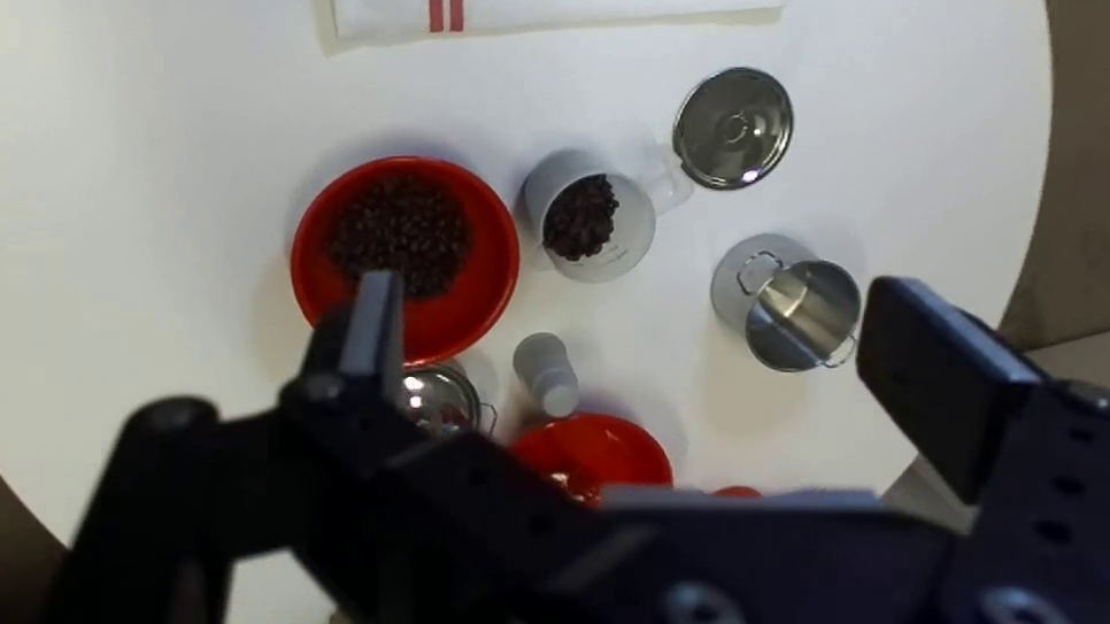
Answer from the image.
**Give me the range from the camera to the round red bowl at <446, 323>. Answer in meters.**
0.632 meters.

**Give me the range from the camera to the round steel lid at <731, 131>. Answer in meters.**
0.644 meters.

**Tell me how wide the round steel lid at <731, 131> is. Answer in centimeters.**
9.1 centimeters.

